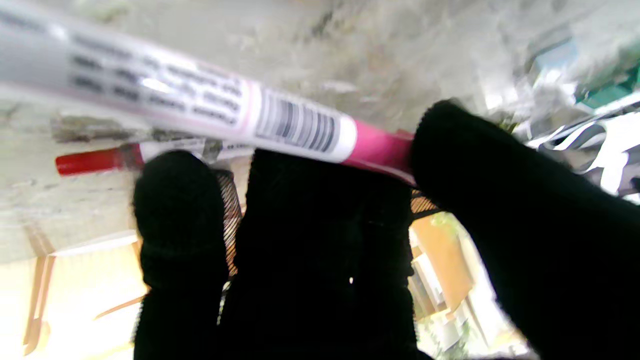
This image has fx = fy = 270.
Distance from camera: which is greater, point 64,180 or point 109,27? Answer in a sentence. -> Of point 64,180 and point 109,27, the more remote from the camera is point 64,180.
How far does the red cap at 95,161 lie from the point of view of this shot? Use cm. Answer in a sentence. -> The red cap at 95,161 appears at a camera distance of 12.2 centimetres.
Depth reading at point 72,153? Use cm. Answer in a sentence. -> The image puts point 72,153 at a depth of 12.0 centimetres.
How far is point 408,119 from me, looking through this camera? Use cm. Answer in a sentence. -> From the lens, point 408,119 is about 23.8 centimetres away.
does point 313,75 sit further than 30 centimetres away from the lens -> no
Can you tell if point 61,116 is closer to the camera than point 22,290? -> yes
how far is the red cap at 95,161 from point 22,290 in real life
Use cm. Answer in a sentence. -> The actual distance between point 22,290 and the red cap at 95,161 is close to 46.1 centimetres.
